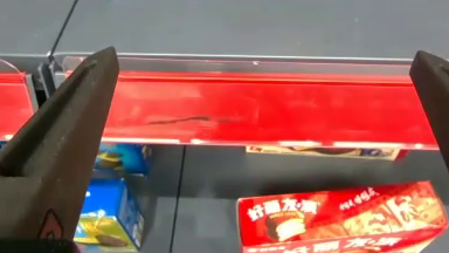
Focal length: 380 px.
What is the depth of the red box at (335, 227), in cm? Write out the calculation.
Real span ≈ 23.3 cm
Edges: (239, 236), (447, 217)
Span in pixels = sqrt((447 - 239)^2 + (236 - 217)^2) = 209 px
Distance = focal length * real span / span in pixels = 380 * 23.3 / 209 = 42.4 cm
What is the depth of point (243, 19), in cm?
20.4
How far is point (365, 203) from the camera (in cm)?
43.4
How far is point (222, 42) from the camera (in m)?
0.195
